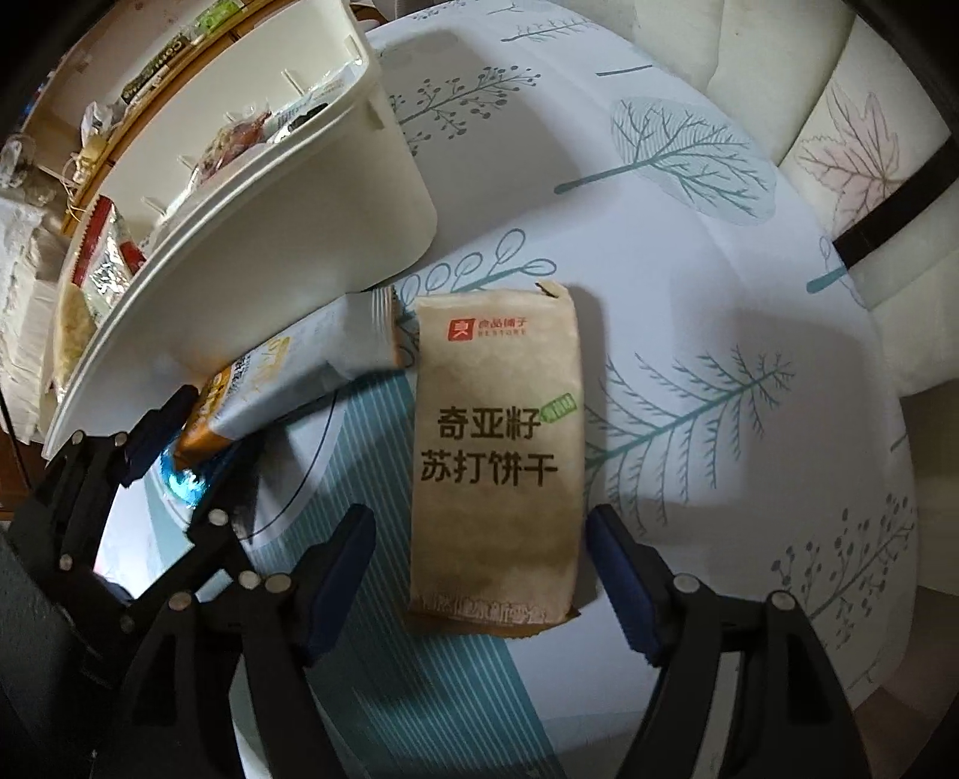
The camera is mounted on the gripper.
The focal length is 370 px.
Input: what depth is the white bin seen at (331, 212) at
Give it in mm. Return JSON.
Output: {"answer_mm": 89}
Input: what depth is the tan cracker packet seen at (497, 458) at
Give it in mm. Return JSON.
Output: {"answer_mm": 116}
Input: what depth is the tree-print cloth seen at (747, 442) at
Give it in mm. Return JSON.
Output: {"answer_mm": 111}
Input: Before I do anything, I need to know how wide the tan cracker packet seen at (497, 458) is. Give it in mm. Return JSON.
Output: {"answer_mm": 56}
